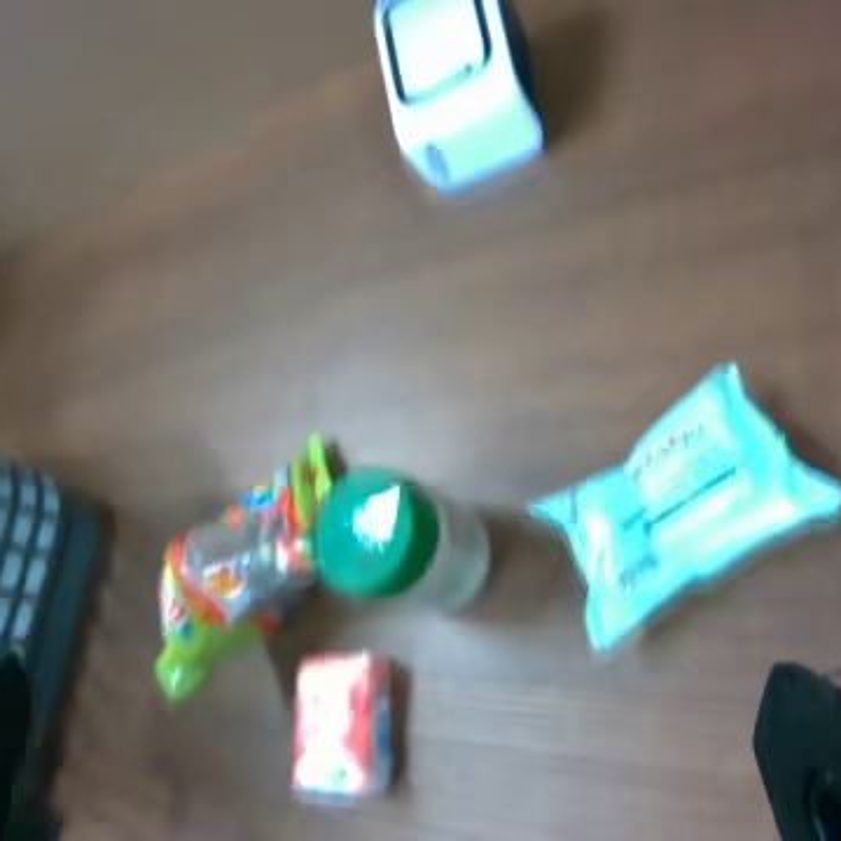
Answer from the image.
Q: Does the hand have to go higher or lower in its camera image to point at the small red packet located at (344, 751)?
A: down
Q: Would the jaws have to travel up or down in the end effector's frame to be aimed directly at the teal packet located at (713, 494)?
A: down
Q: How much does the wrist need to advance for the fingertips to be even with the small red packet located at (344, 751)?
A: ~23.0 cm
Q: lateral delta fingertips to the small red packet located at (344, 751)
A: left: 2.8 cm
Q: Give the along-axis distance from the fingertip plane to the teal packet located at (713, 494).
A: ~23.0 cm
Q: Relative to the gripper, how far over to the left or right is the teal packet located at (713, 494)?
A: right: 14.5 cm
